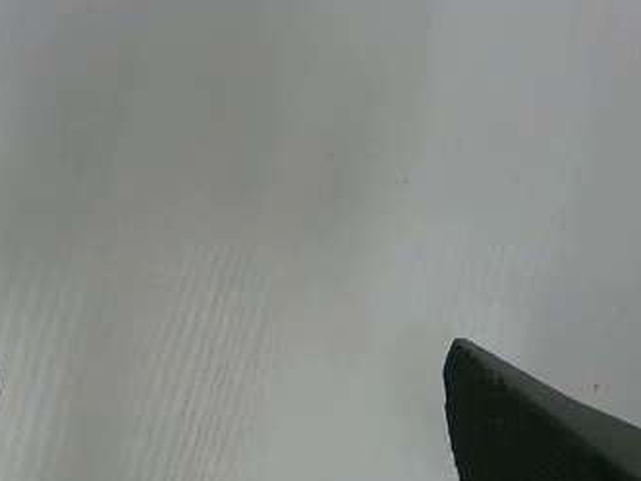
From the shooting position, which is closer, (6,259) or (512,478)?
(512,478)

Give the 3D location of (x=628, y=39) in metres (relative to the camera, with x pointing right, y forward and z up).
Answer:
(0.131, 0.346, 0.086)

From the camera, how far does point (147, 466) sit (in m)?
0.289

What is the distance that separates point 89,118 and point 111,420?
0.373 feet

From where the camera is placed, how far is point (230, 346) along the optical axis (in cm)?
29.5

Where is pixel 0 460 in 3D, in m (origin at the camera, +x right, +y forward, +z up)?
(-0.119, 0.266, -0.082)

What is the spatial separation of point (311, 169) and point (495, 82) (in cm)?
8.7

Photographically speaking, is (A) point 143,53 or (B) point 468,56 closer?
(A) point 143,53

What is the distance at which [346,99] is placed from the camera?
0.299 meters

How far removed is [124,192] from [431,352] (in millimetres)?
148

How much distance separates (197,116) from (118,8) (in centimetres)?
4.7

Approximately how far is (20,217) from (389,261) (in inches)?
5.79

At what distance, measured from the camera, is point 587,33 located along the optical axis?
337mm

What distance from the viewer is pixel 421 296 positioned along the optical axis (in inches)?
12.80

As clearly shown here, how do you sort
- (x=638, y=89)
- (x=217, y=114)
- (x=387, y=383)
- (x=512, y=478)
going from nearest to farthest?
(x=512, y=478) → (x=217, y=114) → (x=387, y=383) → (x=638, y=89)

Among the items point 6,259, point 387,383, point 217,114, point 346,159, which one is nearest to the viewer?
point 6,259

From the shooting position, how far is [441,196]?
0.322 meters

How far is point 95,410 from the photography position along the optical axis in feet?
0.911

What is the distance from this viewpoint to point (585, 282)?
357 mm

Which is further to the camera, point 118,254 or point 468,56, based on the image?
point 468,56

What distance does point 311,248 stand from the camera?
0.302 meters

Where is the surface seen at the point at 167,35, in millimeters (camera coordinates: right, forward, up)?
(-55, 269, 73)

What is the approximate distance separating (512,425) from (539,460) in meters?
0.010
